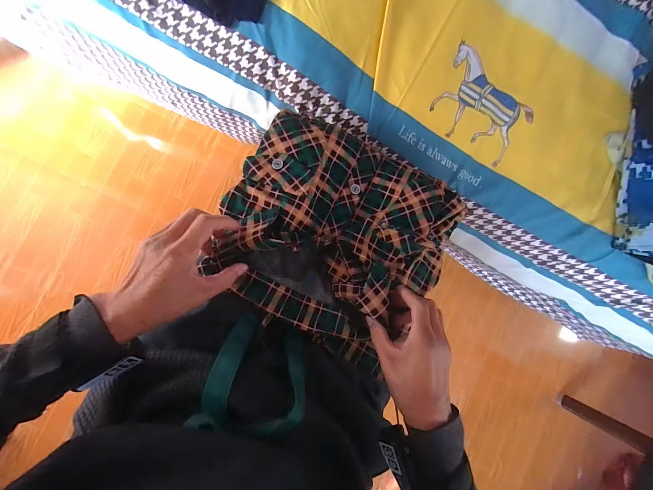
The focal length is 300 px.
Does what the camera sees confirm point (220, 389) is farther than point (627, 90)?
No

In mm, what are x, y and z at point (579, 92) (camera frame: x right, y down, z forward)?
(416, -251, 488)

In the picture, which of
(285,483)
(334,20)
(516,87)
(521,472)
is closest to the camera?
(285,483)

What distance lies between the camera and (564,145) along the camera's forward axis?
49.5 centimetres

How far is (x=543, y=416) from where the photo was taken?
1.057 metres

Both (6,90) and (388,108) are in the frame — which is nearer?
(388,108)

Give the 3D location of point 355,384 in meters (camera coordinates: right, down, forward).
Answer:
(0.040, 0.195, 0.414)

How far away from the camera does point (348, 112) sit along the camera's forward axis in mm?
483

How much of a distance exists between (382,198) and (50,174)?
3.236ft

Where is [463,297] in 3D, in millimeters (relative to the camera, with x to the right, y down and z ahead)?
(479, 183, 1040)

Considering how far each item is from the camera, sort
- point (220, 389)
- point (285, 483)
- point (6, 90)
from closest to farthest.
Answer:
point (285, 483) < point (220, 389) < point (6, 90)

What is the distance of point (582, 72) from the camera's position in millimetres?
487

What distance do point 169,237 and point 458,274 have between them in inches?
37.42

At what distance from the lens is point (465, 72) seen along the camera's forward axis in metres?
0.476

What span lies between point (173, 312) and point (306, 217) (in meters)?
0.191

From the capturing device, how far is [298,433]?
0.317 metres

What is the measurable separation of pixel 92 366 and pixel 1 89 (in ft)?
3.407

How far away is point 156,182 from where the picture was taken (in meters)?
0.903

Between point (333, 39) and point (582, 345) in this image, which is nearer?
point (333, 39)

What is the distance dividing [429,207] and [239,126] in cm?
44.2

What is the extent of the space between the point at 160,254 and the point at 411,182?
321 mm

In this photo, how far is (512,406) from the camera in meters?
1.055

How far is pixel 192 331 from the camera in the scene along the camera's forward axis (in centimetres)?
39.3
